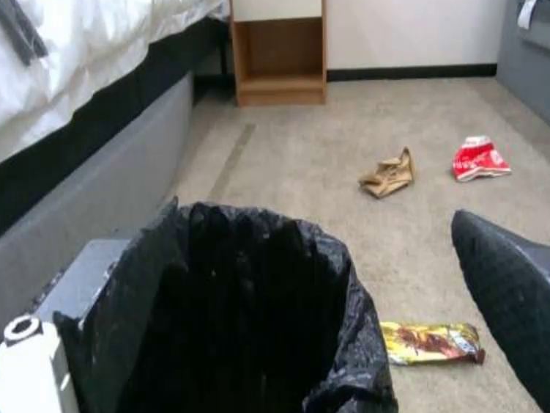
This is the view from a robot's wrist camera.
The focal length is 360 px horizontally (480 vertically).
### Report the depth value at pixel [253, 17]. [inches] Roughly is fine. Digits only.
59

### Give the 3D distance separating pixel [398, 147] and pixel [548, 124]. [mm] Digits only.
567

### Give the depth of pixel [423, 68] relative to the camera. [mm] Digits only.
1779

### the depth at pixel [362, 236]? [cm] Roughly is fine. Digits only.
83

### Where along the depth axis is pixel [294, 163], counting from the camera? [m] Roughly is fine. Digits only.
1.14

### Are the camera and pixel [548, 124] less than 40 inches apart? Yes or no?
No.

